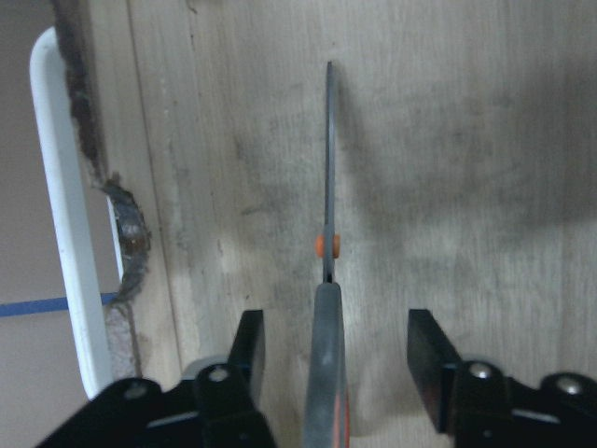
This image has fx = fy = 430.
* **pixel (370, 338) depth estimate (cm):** 20.0
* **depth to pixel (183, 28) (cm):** 19.1
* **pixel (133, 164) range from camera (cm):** 15.4
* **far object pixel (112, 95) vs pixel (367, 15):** pixel (367, 15)
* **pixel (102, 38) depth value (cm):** 14.3
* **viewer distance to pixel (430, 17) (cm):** 18.8
